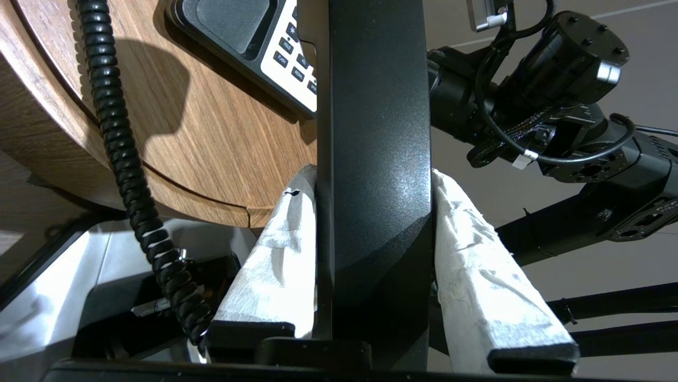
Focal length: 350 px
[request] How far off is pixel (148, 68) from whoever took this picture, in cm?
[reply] 24.6 centimeters
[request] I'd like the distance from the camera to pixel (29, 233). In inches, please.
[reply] 27.7 inches
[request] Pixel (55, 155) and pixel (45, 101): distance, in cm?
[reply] 6.7 centimeters
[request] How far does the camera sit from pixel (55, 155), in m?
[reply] 0.241 meters
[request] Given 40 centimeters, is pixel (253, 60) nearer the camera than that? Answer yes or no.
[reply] yes
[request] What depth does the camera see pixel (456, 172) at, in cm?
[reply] 104.8 centimeters
